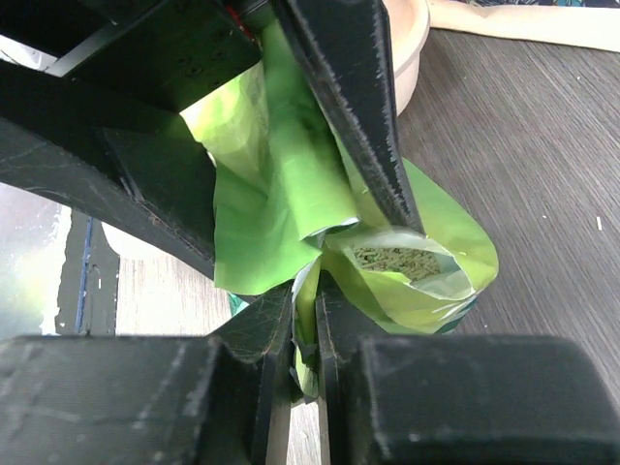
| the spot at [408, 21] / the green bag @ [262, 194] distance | 0.23 m |
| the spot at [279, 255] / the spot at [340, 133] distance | 0.04 m |
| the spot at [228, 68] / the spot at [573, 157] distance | 0.27 m |
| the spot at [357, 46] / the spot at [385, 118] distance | 0.02 m |
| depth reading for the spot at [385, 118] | 0.09 m |
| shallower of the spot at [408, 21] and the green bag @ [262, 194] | the green bag @ [262, 194] |
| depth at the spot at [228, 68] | 0.12 m |
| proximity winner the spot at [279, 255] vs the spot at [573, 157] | the spot at [279, 255] |
